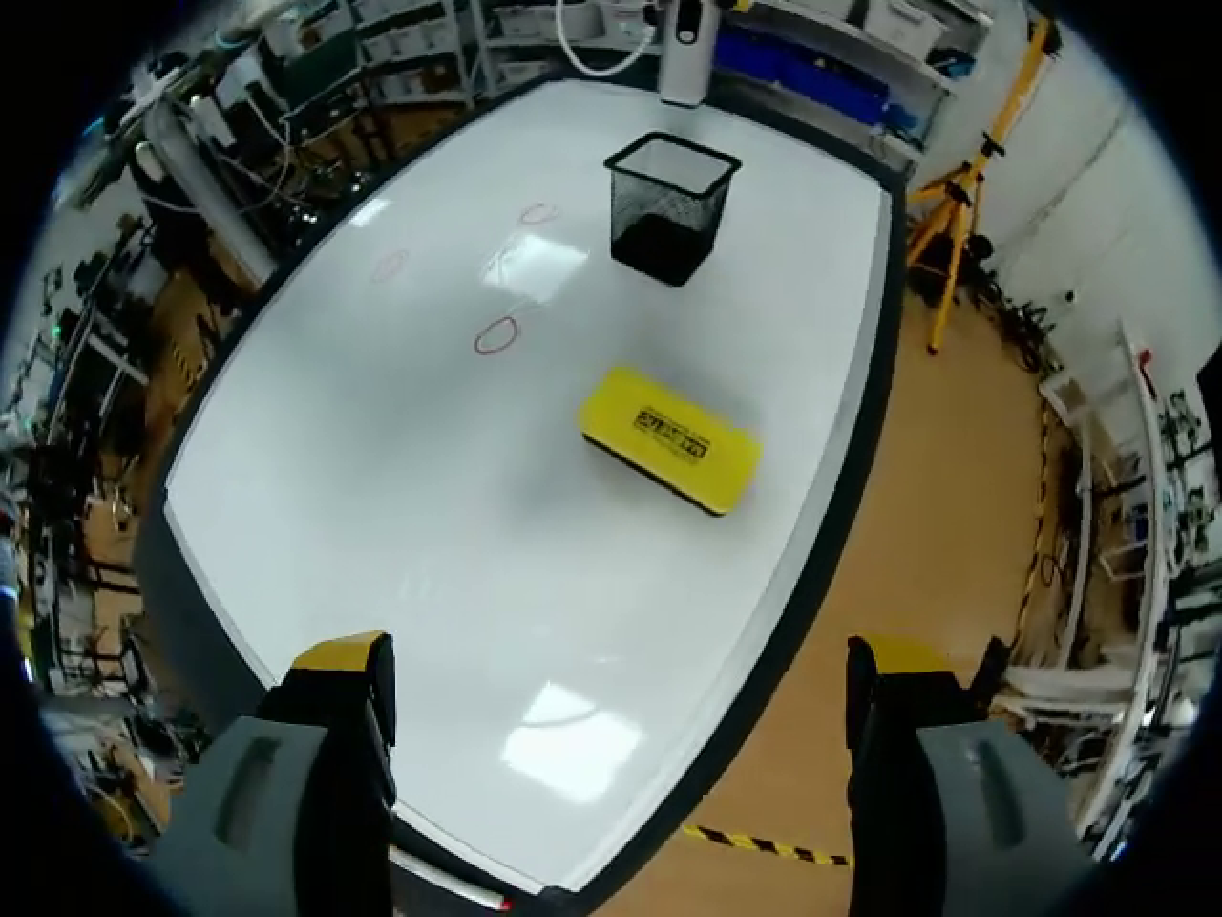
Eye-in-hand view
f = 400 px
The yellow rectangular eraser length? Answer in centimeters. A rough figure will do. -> 11 centimeters
